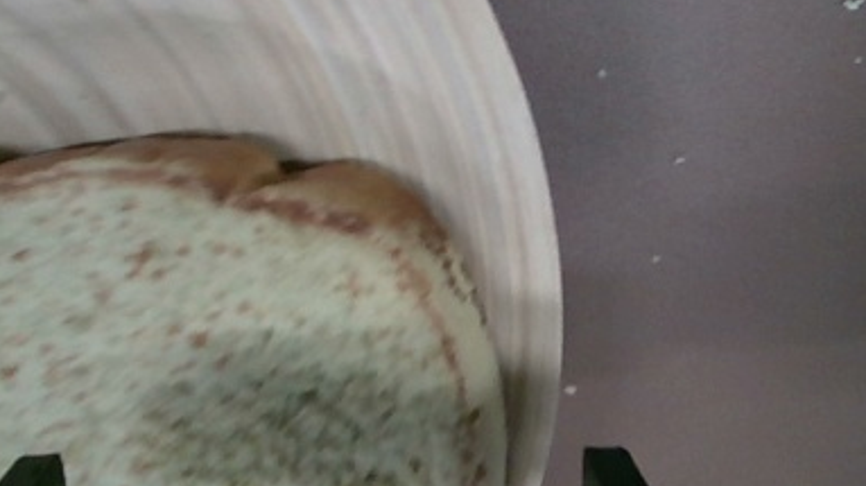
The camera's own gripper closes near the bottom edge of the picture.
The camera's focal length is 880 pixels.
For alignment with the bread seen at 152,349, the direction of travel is left.
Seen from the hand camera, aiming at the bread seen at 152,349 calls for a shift up.
